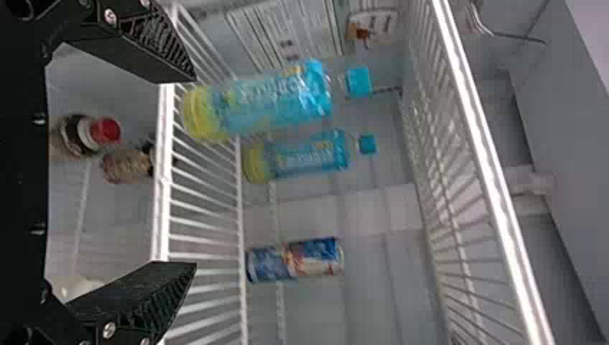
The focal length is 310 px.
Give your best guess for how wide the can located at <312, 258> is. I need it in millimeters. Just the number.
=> 49
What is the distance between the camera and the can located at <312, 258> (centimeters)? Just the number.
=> 41
